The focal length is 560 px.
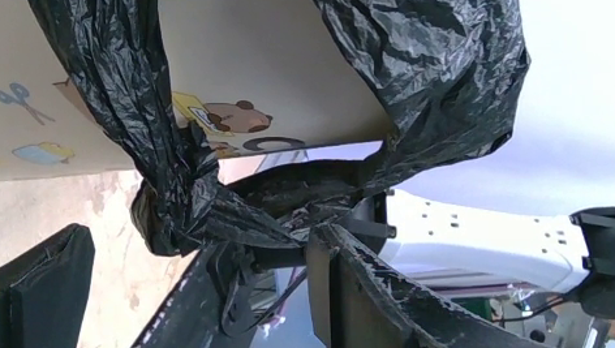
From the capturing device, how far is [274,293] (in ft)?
1.992

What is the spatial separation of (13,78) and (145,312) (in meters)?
0.289

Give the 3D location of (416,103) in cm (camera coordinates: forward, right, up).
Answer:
(14.2, 2.6, 1.8)

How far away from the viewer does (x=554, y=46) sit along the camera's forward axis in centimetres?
75.0

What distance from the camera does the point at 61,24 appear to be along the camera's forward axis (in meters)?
0.110

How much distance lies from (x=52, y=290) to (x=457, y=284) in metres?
0.516

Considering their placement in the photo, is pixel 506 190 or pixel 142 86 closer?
pixel 142 86

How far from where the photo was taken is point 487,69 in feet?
0.475

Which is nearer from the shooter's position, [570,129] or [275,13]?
[275,13]

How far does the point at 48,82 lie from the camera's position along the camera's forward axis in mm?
163

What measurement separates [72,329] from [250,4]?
0.089 meters

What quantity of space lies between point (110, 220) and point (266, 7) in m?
0.292

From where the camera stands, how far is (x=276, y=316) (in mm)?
656

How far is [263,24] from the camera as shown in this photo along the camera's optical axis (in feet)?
0.470

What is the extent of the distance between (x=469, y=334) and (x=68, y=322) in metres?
0.085

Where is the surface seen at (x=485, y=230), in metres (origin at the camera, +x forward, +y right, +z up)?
(0.557, 0.165, -0.052)

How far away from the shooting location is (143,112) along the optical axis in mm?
128

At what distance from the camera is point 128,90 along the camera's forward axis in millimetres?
124

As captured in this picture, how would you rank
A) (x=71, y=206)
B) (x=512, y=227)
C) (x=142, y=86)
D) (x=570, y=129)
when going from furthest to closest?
(x=570, y=129)
(x=512, y=227)
(x=71, y=206)
(x=142, y=86)

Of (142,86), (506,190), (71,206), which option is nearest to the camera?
(142,86)

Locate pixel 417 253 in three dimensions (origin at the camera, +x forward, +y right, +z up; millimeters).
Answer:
(545, 100, -73)

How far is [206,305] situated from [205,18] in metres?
0.402

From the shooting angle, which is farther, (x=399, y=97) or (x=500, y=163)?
(x=500, y=163)
